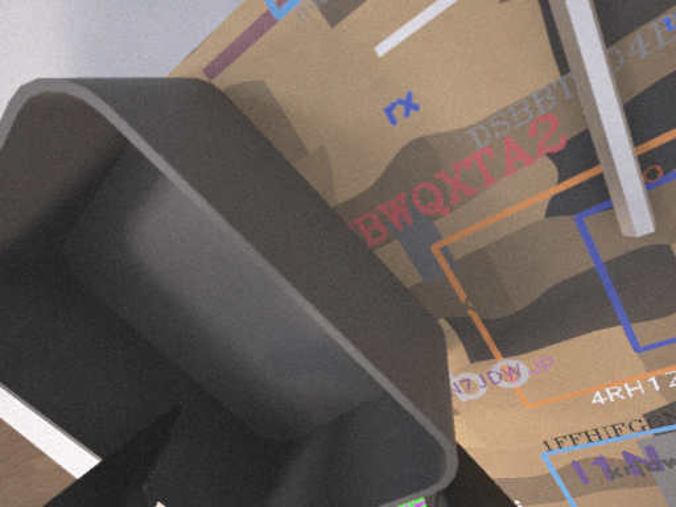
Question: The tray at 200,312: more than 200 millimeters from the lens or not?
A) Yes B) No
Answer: B

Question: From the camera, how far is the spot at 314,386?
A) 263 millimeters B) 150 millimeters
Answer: B

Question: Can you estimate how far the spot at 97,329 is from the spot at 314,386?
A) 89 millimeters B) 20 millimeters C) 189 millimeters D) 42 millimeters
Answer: A

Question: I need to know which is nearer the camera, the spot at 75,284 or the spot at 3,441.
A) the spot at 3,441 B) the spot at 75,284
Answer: B

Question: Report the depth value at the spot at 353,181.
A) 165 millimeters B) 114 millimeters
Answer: B

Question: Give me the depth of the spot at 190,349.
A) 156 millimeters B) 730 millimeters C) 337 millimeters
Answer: A

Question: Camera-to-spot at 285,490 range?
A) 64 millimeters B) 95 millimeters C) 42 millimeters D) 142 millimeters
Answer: D

